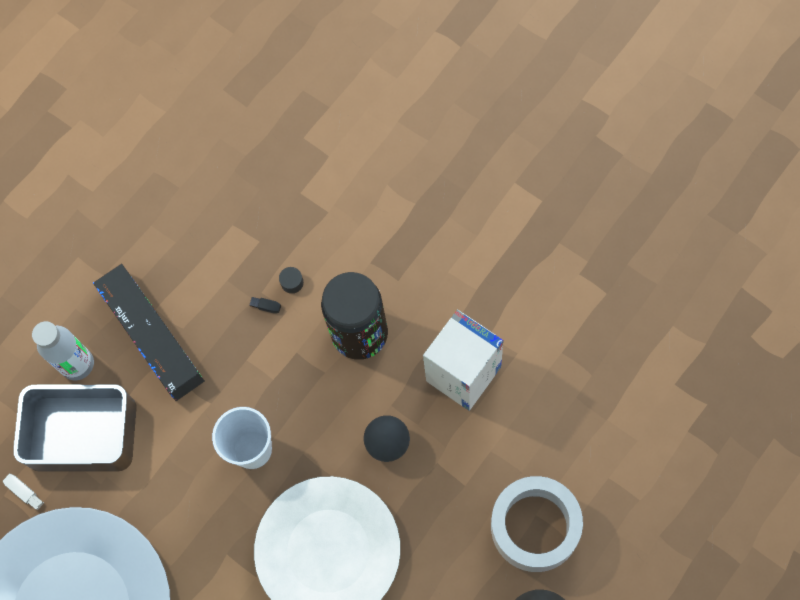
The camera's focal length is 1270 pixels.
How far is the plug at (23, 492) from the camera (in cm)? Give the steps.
Real size: about 5.8 cm
Edge pixels: (6, 477), (40, 506)
Size in pixels = sqrt((40 - 6)^2 + (506 - 477)^2) = 45 px
Depth = focal length * real size / size in pixels = 1270 * 5.8 / 45 = 163.7 cm
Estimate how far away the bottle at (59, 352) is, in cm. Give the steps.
Real size: about 4.4 cm
Edge pixels: (49, 363), (75, 337)
Size in pixels = sqrt((75 - 49)^2 + (363 - 337)^2) = 37 px
Depth = focal length * real size / size in pixels = 1270 * 4.4 / 37 = 151.0 cm
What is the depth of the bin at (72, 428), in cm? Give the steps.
Real size: about 14.3 cm
Edge pixels: (16, 428), (134, 428)
Size in pixels = 134 - 16 = 118 px
Depth = focal length * real size / size in pixels = 1270 * 14.3 / 118 = 153.9 cm
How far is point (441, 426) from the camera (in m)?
1.583
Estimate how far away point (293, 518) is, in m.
1.548
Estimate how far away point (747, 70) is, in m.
1.719
